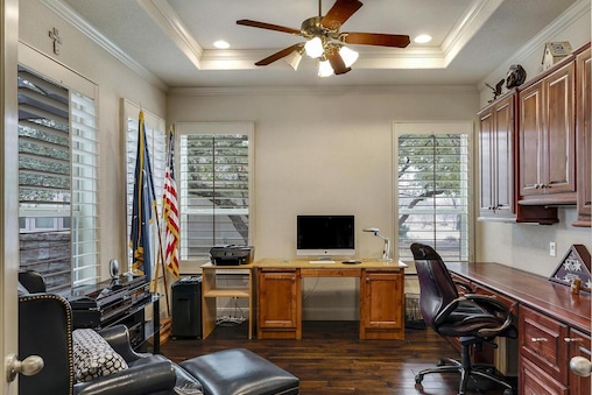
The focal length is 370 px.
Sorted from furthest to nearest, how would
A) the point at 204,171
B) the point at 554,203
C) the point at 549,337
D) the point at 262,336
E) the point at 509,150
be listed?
the point at 204,171, the point at 262,336, the point at 509,150, the point at 554,203, the point at 549,337

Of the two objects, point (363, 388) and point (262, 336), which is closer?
point (363, 388)

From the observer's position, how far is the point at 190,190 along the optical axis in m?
4.79

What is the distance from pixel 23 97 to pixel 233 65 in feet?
7.03

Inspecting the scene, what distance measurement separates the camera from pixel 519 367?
7.59ft

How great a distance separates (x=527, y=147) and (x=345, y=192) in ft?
7.32

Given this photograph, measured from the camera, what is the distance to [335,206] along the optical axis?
4.62 meters

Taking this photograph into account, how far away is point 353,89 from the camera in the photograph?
462 cm

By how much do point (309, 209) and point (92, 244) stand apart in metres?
2.37

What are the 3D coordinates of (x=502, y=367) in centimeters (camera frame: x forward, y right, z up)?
(287, 171, -140)

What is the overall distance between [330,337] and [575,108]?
9.96 feet

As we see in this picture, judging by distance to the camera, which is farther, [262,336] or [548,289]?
[262,336]

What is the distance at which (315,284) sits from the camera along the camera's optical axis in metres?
4.58

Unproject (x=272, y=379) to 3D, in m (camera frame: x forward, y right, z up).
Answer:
(2.07, -0.13, -1.04)

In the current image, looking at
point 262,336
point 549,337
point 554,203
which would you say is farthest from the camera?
point 262,336

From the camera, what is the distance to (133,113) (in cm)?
394

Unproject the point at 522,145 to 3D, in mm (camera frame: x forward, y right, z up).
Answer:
(2797, 1776, 409)

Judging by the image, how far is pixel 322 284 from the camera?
4570 mm

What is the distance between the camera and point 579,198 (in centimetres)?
212

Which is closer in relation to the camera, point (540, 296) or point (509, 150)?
point (540, 296)

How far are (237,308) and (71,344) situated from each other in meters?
3.26

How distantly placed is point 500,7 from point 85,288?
12.4 ft

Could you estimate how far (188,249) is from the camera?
188 inches
